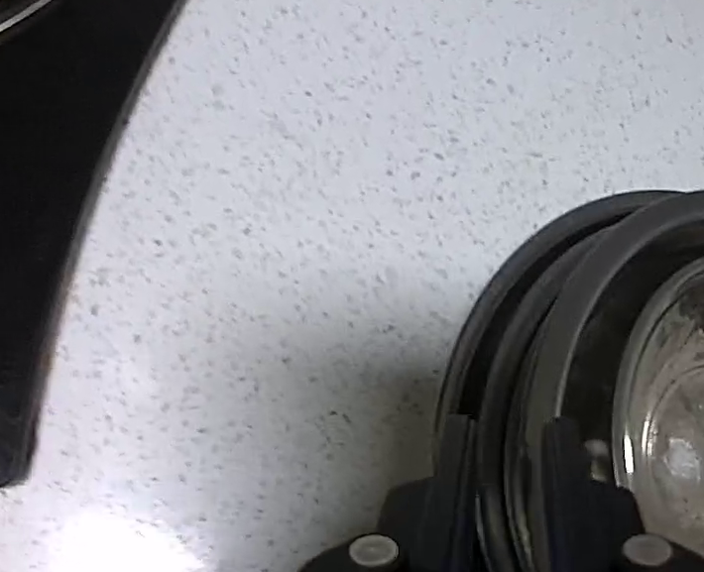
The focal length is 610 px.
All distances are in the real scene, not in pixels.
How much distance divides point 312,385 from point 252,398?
0.061 feet

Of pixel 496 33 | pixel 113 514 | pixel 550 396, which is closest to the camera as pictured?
pixel 550 396

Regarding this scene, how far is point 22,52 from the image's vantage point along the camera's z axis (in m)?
0.205

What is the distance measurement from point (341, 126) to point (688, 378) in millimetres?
149

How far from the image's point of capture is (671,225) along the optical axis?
158 millimetres

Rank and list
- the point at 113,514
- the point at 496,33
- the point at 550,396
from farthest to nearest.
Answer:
the point at 496,33, the point at 113,514, the point at 550,396

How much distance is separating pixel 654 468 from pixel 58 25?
274 millimetres

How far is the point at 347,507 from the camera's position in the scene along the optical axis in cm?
16.8

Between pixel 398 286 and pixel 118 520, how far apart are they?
11.4cm

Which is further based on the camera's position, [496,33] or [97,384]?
[496,33]

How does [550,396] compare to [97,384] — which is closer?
[550,396]

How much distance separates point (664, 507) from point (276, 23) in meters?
0.227

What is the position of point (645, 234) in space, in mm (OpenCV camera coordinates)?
(81, -15, 155)

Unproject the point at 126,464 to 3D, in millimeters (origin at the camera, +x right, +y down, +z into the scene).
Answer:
(-68, 51, 165)

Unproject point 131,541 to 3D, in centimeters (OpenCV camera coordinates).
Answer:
(-6.7, 7.1, 15.7)

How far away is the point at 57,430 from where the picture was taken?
16.5 cm

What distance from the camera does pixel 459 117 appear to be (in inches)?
8.77

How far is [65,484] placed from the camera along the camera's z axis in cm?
16.0

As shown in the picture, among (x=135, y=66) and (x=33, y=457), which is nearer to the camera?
(x=33, y=457)

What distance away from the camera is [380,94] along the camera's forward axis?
0.728 feet

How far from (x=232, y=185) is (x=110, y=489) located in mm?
103

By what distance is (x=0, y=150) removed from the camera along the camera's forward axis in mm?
190

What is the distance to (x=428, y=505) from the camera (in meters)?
0.094
